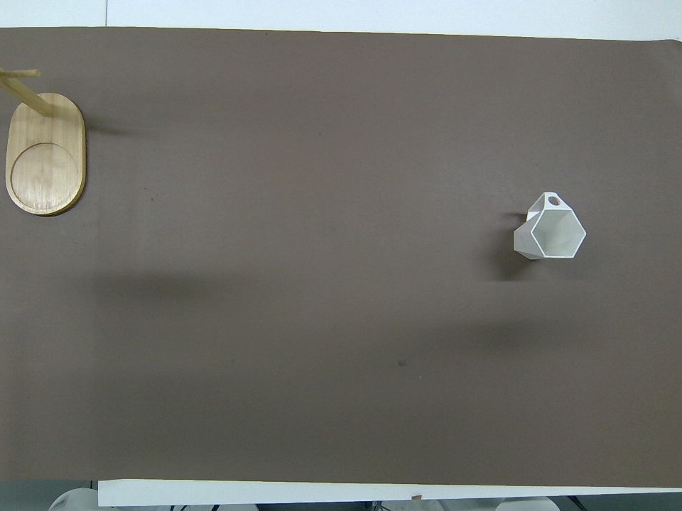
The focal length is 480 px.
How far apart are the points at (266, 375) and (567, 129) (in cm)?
69.5
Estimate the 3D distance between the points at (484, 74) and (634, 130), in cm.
28.9
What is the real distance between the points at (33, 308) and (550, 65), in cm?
102.0
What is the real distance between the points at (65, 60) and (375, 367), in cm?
78.4
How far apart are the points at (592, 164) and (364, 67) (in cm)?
44.8
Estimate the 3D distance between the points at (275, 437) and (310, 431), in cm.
6.1
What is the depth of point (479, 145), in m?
0.873
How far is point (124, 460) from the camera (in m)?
0.817
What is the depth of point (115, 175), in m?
0.856
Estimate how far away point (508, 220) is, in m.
0.854
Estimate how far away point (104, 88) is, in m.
0.875
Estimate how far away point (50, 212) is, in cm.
84.4
